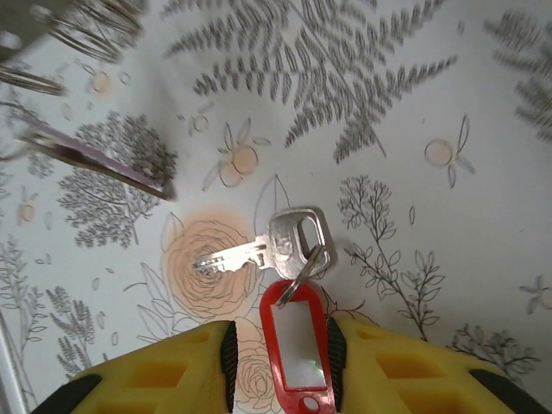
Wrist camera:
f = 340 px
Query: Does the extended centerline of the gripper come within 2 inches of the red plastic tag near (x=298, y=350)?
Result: yes
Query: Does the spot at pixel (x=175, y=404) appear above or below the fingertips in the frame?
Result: below
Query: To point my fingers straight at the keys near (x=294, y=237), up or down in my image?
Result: up
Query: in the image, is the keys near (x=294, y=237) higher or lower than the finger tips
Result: higher
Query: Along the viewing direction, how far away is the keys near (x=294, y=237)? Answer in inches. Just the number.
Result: 5
